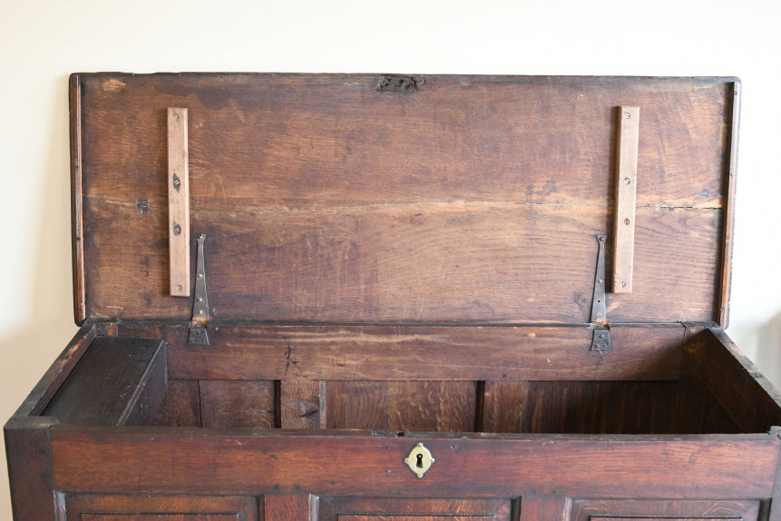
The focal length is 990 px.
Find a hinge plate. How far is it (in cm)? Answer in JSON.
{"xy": [600, 303], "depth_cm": 188.0}
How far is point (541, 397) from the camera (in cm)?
193.0
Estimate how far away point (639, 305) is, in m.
1.881
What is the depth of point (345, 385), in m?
1.920
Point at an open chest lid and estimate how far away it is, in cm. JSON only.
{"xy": [402, 196], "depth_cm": 185.0}
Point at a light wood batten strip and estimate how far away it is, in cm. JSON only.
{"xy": [179, 201], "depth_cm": 182.2}
